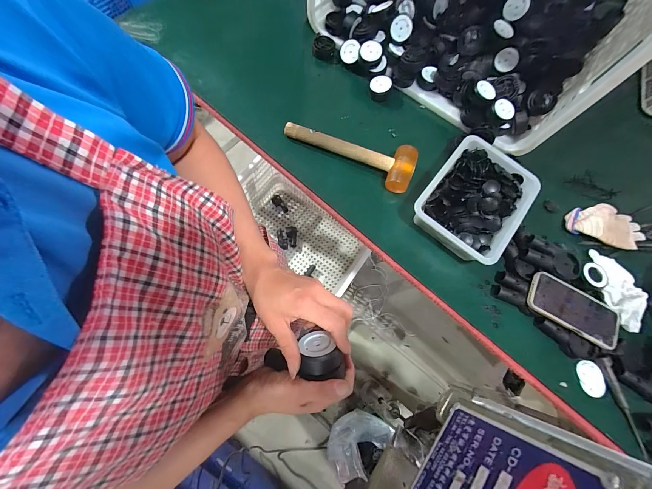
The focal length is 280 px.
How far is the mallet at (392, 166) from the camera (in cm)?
59.5
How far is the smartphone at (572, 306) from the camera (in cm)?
51.6
